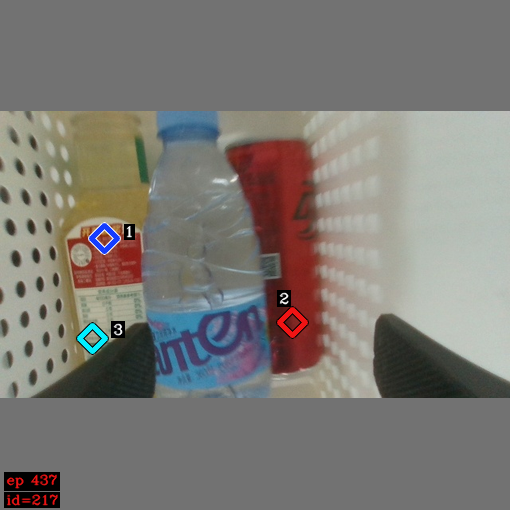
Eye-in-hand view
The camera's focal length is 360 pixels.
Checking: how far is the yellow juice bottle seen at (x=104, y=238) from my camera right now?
23.0 cm
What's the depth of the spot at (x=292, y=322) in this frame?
26.2 cm
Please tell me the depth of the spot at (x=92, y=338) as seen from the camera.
23.4 cm
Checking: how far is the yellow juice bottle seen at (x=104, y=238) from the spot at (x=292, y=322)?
14.0 cm
